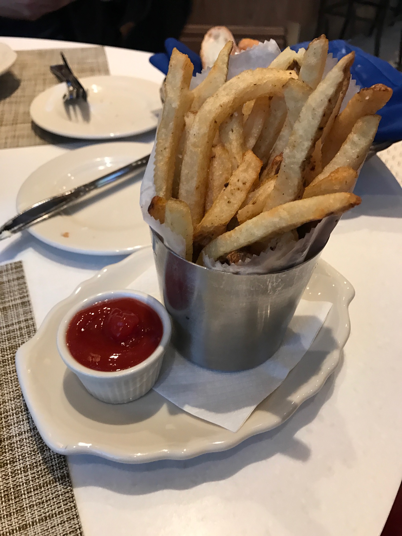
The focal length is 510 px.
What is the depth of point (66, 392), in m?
0.33
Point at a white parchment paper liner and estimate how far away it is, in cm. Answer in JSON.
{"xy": [267, 256], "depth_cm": 29.1}
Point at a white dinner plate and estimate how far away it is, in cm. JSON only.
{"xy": [152, 410], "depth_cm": 32.9}
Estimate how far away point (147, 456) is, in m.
0.29
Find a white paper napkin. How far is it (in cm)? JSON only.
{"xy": [232, 386], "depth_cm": 34.2}
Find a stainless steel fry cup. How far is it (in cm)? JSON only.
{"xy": [227, 309], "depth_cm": 32.0}
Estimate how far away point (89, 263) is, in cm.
44.3
